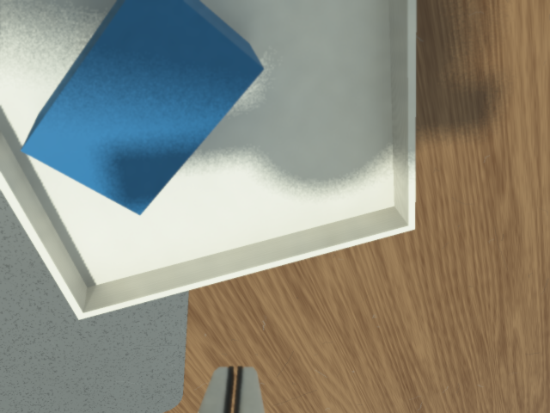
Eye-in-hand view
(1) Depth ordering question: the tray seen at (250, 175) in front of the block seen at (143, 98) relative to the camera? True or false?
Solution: false
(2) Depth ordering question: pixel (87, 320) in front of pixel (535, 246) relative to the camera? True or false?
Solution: true
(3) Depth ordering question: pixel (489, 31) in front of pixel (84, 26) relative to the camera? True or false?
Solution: false
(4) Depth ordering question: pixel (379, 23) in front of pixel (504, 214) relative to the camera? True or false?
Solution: true
